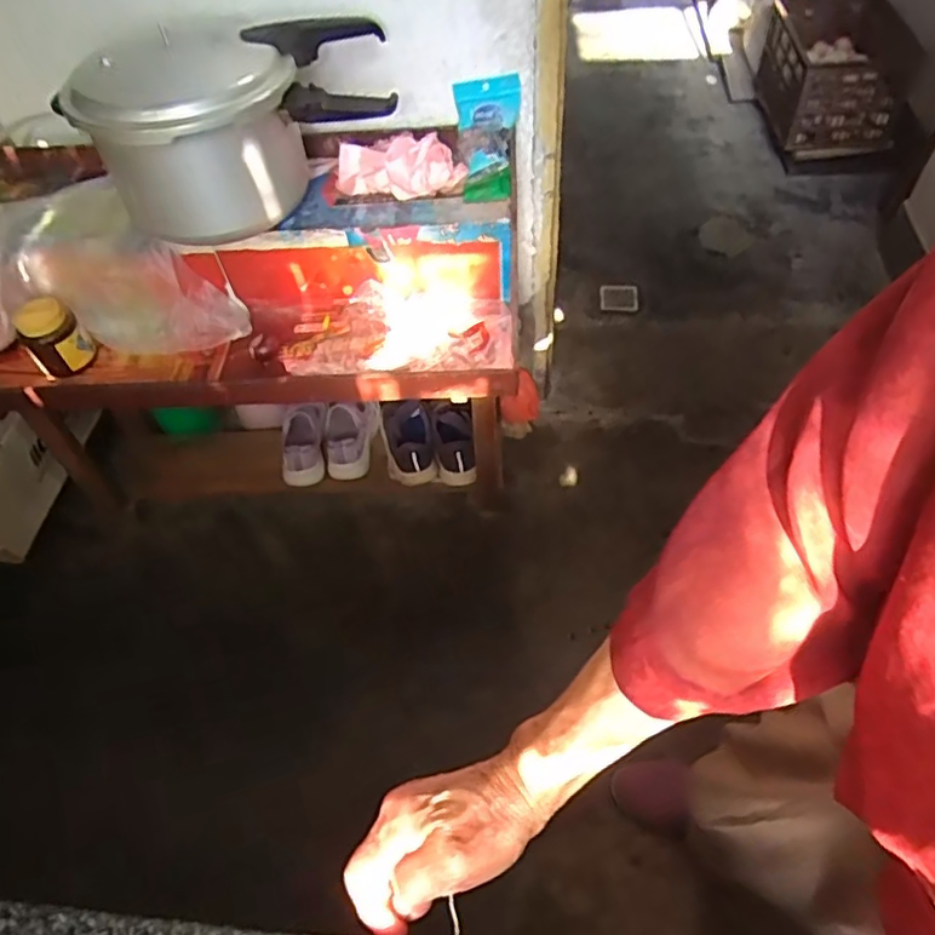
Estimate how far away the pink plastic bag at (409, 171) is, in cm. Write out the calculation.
Endpoints: (336, 171), (467, 167)
Physical size ≈ 18.3 cm
Apparent size = sqrt((467 - 336)^2 + (171 - 167)^2) = 131 px
Focal length ≈ 680 px
Distance = focal length * physical size / apparent size = 680 * 18.3 / 131 = 95.0 cm
